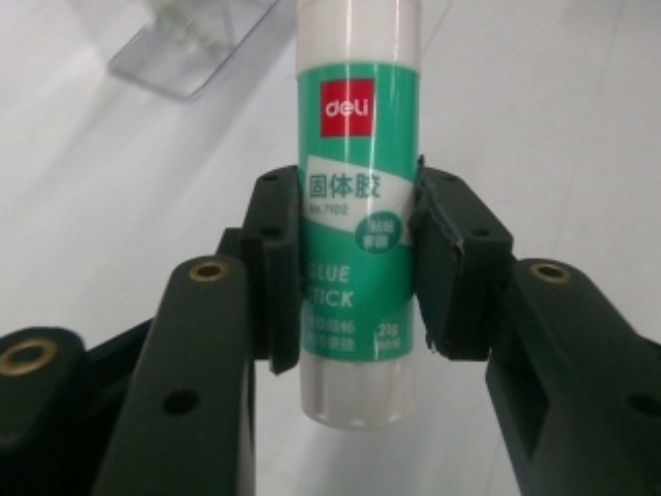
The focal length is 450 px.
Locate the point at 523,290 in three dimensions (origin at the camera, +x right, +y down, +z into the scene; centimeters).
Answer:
(3.0, 0.7, 7.0)

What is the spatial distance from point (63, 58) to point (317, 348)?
0.803 feet

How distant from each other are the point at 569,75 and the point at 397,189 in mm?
207

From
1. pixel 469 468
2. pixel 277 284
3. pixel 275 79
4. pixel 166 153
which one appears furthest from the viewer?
pixel 275 79

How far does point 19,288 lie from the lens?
0.604 feet

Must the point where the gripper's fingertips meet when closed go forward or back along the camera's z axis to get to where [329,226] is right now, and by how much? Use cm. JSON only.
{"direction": "back", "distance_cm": 2.1}

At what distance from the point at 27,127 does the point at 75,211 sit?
6.3cm

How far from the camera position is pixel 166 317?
6.3cm

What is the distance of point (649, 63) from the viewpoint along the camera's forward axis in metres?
0.24

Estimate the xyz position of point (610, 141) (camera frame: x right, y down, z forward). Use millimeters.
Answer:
(137, -52, 219)

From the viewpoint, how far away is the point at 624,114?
22.7cm

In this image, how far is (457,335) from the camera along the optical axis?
7.9 cm

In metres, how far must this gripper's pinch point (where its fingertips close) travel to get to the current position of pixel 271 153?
0.12

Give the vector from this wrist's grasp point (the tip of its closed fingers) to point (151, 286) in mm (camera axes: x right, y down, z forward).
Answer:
(-77, 20, 77)

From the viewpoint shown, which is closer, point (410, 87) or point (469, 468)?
point (410, 87)

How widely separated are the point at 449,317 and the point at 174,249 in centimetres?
14.5

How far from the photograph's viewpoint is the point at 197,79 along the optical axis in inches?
9.25

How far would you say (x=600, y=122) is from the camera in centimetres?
22.5

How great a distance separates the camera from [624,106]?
230 mm

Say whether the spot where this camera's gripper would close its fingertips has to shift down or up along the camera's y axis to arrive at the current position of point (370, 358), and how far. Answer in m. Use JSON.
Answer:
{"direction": "down", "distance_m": 0.028}

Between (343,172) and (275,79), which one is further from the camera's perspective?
(275,79)

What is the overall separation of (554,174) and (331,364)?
16.7 centimetres

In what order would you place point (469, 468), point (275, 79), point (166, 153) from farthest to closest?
point (275, 79), point (166, 153), point (469, 468)

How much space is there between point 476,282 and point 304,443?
4.31 inches

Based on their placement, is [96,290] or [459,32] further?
[459,32]

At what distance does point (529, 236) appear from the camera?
0.642 ft

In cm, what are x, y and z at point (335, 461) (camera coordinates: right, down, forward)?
(0.2, 7.4, 15.5)
